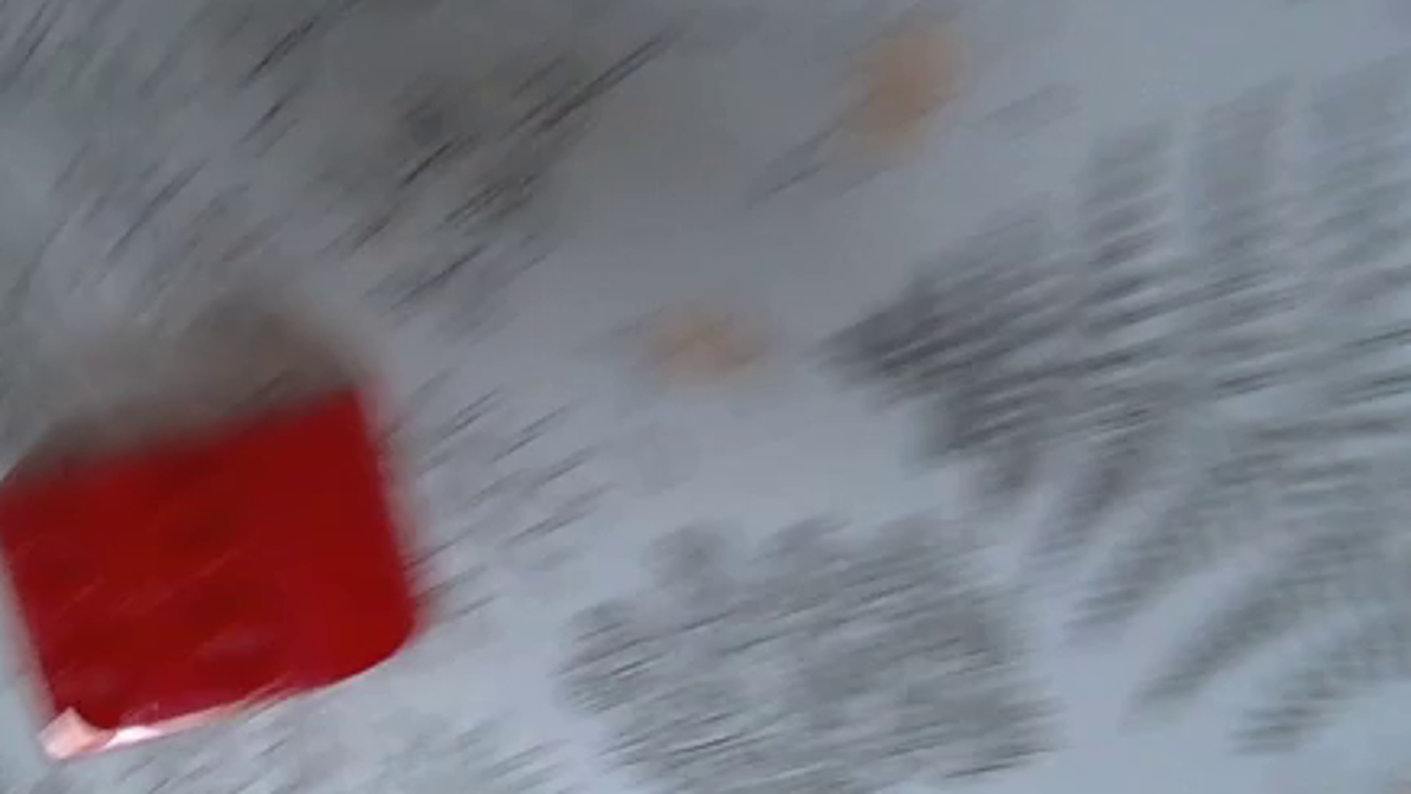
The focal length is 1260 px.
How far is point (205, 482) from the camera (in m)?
0.142
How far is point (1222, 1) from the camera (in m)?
0.171
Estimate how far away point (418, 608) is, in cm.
16.8
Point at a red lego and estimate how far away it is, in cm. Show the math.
Position in the image: (208, 572)
Edges: (23, 623), (394, 520)
Apparent span = sqrt((394 - 23)^2 + (623 - 520)^2) = 385 px
Real span ≈ 4.4 cm
Depth = focal length * real span / apparent span = 1260 * 4.4 / 385 = 14.4 cm
